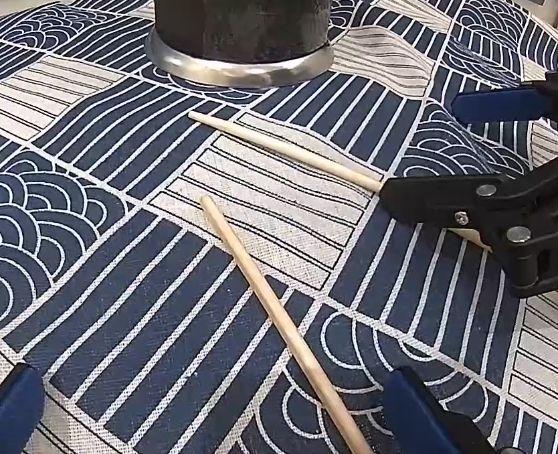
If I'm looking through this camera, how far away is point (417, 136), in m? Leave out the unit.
0.205
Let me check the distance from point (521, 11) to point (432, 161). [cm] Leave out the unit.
34.4
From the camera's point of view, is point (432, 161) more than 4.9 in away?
yes
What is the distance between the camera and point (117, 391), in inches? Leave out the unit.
4.1
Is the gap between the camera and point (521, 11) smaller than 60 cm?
yes
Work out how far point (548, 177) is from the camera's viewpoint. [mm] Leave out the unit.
105
